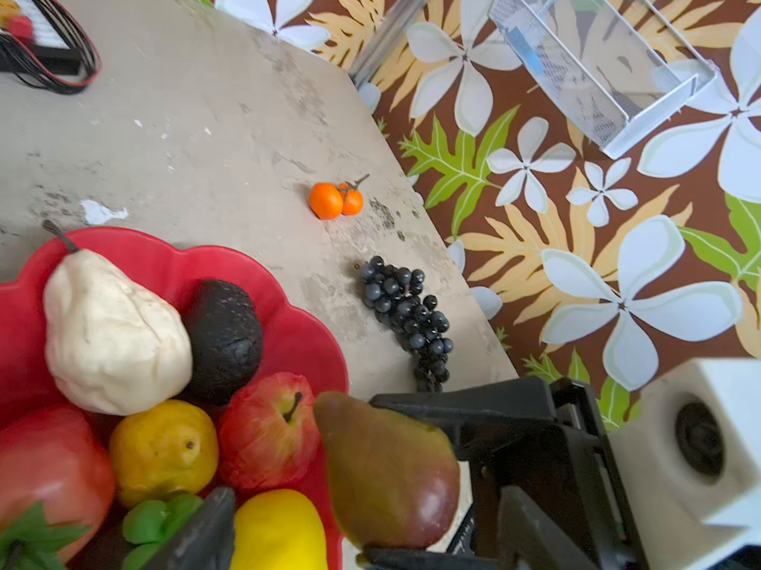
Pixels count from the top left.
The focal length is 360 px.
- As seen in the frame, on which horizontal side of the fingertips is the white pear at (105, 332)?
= left
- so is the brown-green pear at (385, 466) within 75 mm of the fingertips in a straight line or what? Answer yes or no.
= yes
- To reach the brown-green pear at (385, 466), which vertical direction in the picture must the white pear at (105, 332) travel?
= down
